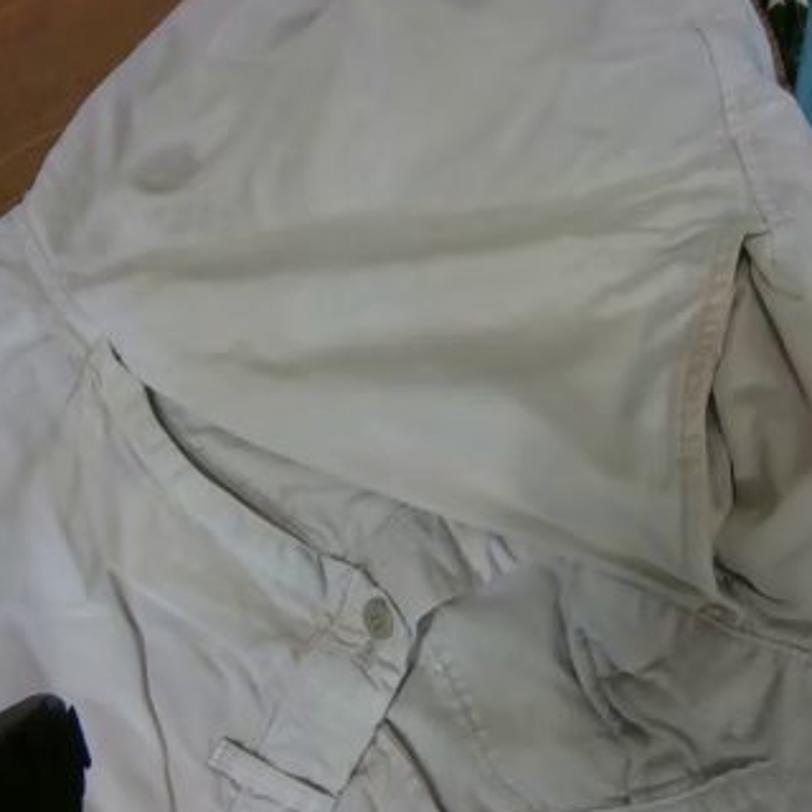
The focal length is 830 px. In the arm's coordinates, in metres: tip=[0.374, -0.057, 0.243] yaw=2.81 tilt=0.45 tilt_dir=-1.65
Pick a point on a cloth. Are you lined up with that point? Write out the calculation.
Cloth: pixel (379, 452)
Where the gripper would land: (541, 531)
Error right in the picture ≈ -0.070 m
Error up in the picture ≈ 0.032 m
Picture right, in the arm's axes = (cos(yaw), sin(yaw)) = (cos(2.81), sin(2.81)) = (-0.946, 0.326)
Picture up, in the arm's axes = (-sin(yaw), cos(yaw)) = (-0.326, -0.946)
Move = error right × picture right + error up × picture up = -0.070 × (-0.946, 0.326) + 0.032 × (-0.326, -0.946) = (0.056, -0.053) m
Goal = tip + move = (0.374, -0.057) + (0.056, -0.053) = (0.430, -0.110) m
Length of the move = √(0.056² + (-0.053)²) = 0.077 m
Lined up (within 0.02 m)? 0.077 ≥ 0.02, so no
